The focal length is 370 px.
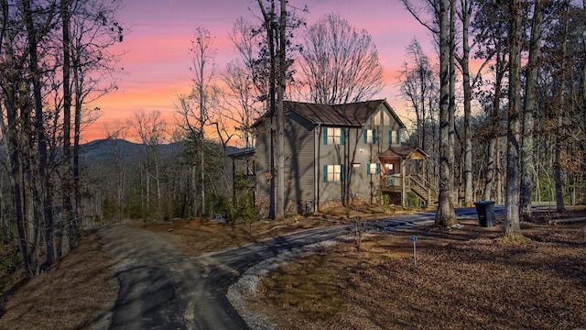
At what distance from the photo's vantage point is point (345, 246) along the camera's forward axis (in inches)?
637

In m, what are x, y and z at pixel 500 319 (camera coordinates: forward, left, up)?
(7.90, -4.42, -3.29)

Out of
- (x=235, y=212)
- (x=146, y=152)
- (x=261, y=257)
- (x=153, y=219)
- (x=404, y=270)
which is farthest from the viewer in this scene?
(x=146, y=152)

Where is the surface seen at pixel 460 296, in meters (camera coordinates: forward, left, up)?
(9.31, -4.20, -3.30)

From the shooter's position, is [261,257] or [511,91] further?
[261,257]

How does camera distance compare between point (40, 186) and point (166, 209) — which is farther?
point (166, 209)

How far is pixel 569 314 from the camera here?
295 inches

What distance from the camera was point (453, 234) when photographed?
16422 mm

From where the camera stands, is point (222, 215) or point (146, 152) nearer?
point (222, 215)

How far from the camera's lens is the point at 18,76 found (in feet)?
47.9

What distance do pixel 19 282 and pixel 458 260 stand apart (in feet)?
58.6

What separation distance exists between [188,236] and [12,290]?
9.34 m

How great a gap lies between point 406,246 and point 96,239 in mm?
21136

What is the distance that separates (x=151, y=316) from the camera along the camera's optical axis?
32.7 feet

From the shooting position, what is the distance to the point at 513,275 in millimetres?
9969

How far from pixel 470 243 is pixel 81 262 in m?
16.9

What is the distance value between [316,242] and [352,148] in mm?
15108

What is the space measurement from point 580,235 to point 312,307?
411 inches

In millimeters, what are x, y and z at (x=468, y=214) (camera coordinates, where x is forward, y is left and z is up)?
(22344, -10567, -3007)

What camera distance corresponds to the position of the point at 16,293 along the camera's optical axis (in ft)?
45.1

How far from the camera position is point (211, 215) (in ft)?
113

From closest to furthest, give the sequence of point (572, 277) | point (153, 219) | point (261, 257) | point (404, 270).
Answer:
point (572, 277), point (404, 270), point (261, 257), point (153, 219)

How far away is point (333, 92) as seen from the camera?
42125 millimetres
